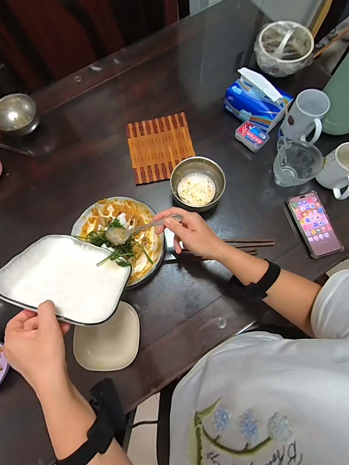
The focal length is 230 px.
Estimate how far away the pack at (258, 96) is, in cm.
63.9
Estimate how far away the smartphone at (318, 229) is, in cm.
58.9
